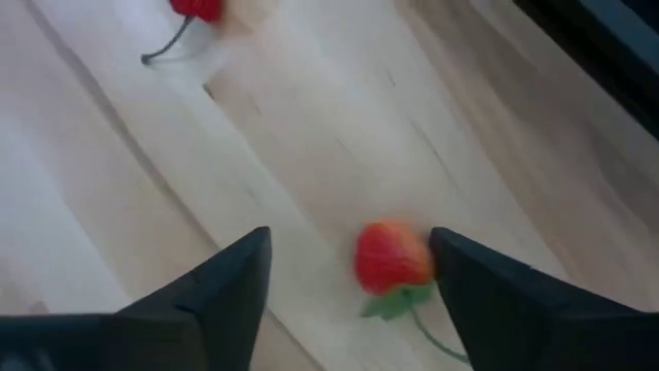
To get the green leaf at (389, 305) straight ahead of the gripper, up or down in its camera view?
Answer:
Down
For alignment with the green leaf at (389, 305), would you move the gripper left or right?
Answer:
Right
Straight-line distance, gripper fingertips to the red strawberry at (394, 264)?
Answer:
~0.5 inches
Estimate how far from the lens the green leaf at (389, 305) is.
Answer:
~4.6 inches
